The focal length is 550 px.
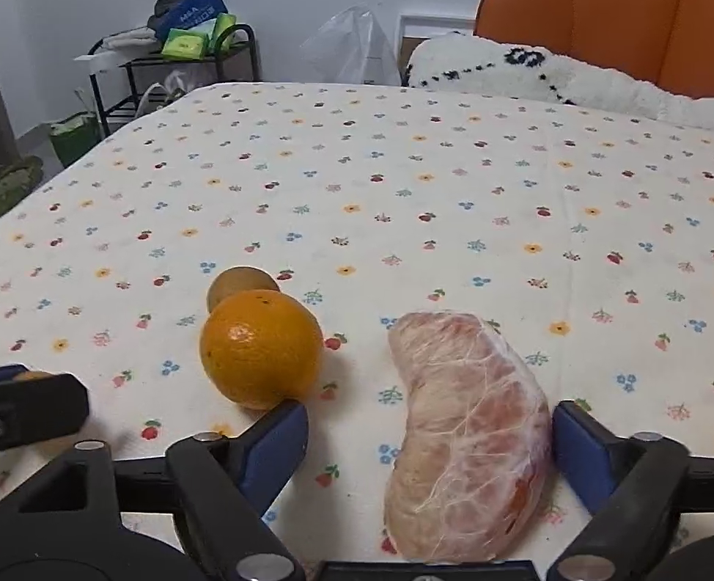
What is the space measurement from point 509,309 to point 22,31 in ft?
9.04

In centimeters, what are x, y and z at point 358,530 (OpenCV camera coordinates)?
(-0.1, 6.6, 14.1)

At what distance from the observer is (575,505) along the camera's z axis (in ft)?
0.41

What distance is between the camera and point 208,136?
35.2cm

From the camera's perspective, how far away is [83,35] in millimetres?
1929

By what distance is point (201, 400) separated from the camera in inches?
7.14

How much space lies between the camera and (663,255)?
8.61 inches

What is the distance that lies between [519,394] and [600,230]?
13.9 cm

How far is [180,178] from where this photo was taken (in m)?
0.31

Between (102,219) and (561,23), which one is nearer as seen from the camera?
(102,219)

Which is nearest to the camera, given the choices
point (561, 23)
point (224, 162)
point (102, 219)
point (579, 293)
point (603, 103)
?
point (579, 293)

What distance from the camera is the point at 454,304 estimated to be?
8.15 inches

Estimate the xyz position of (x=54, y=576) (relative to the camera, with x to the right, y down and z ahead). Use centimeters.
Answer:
(-3.7, 3.3, 5.1)

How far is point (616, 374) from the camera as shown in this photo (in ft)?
0.56

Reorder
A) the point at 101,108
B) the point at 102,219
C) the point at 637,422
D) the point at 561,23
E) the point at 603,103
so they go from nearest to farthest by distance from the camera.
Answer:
the point at 637,422 → the point at 102,219 → the point at 603,103 → the point at 561,23 → the point at 101,108

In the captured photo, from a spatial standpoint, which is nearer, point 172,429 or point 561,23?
point 172,429

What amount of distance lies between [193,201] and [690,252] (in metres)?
0.25

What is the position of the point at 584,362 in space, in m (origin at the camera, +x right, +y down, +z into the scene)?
(0.078, 0.025, 0.177)

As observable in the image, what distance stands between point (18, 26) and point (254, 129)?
8.333ft

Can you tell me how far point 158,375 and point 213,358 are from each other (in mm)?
43

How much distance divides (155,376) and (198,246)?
0.263 feet

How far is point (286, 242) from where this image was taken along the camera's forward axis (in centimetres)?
24.8

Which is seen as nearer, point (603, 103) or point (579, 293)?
point (579, 293)
